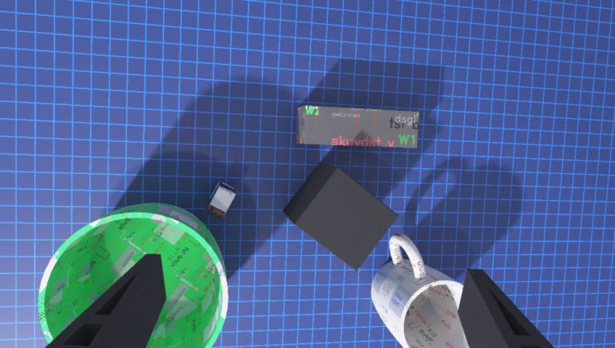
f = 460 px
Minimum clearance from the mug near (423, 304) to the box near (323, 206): 0.8 in
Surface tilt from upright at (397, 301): 0°
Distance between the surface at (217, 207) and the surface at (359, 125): 5.6 in
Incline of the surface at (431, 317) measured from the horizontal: 84°
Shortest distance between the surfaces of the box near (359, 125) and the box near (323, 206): 0.7 in
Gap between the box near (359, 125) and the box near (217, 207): 2.9 in
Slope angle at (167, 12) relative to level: 0°
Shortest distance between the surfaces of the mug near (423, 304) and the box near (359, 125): 3.1 in
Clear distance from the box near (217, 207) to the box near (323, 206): 2.0 in
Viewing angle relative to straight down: 12°
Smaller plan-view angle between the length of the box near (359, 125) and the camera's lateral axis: 2°
